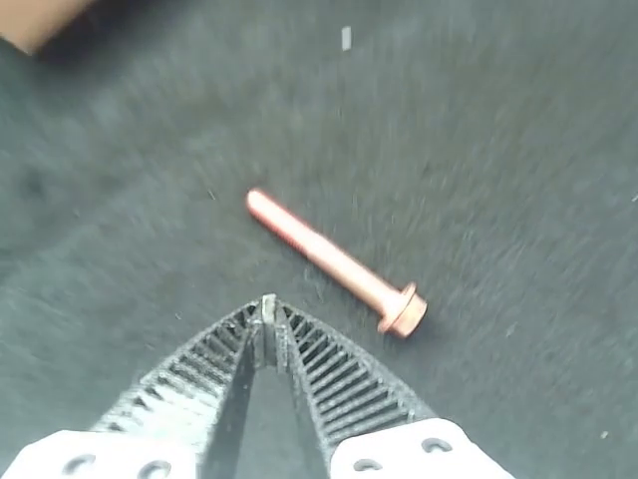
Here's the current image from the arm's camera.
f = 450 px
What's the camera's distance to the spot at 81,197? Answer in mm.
Around 167 mm.

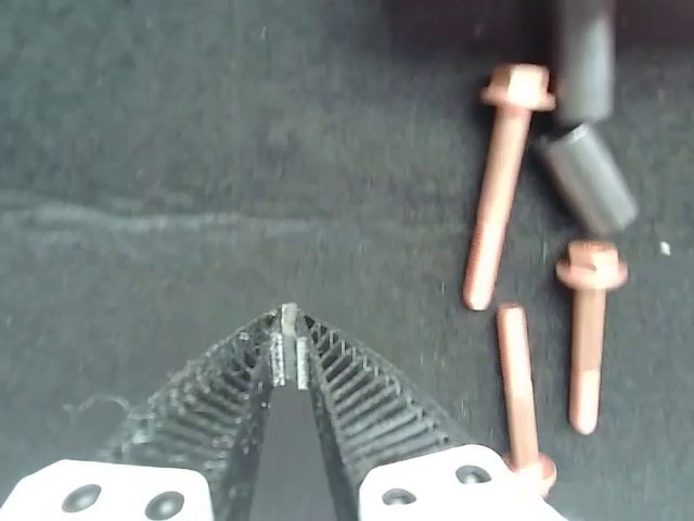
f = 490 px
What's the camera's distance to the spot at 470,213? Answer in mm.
Around 146 mm.

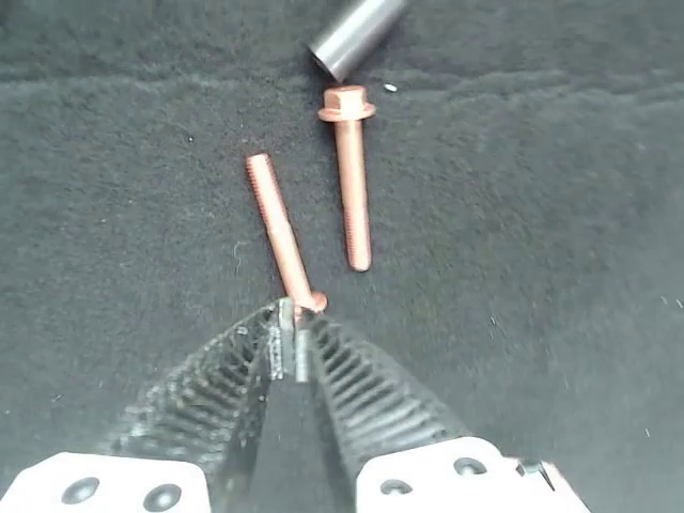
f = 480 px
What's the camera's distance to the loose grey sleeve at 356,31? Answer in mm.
Around 161 mm.

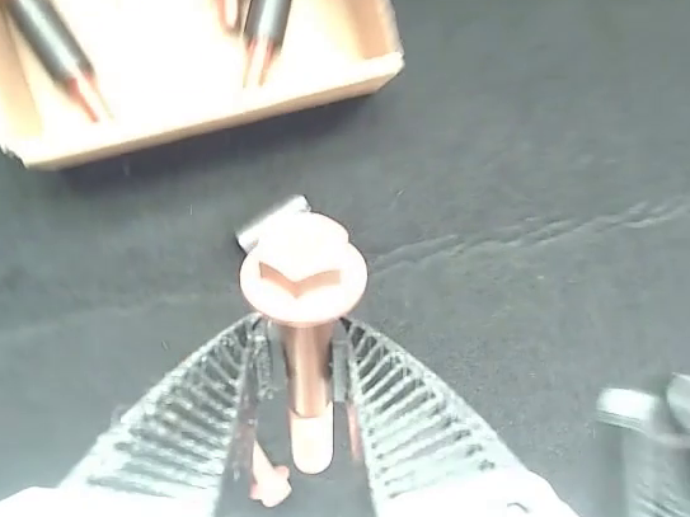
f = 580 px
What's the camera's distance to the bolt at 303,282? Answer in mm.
Around 98 mm.

